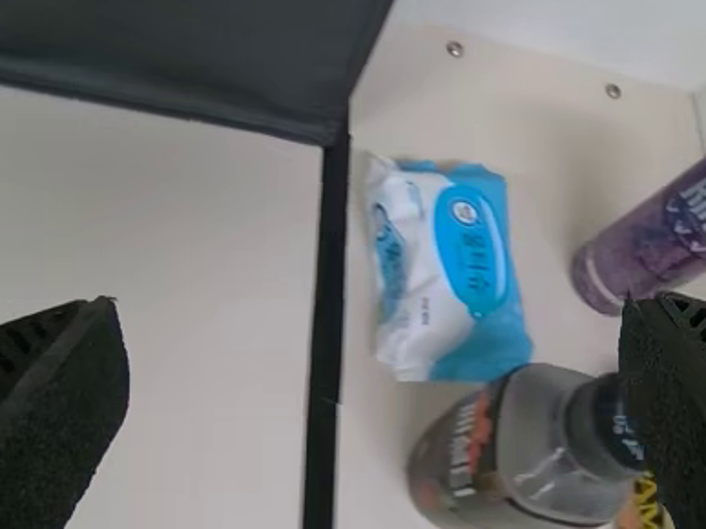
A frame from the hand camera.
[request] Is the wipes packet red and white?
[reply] No, it's blue and white.
[request] Estimate how far from the lens the spot at pixel column 11, row 405 is. [inches] Reply in plain English.
[reply] From the viewpoint of this photo, the spot at pixel column 11, row 405 is 3.5 inches away.
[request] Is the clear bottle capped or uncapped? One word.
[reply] Capped
[request] How far from the camera would you say the point located at column 504, row 462 is (inches)? Reply in plain English.
[reply] From where the picture was taken, the point located at column 504, row 462 is about 11.4 inches away.
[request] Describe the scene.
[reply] A blue and white packet with Korean text lies on a pale surface beside a black strip. To its right is a purple cylindrical container, and below it is a clear bottle with a black cap. Dark gripper fingers show at the left and right edges.
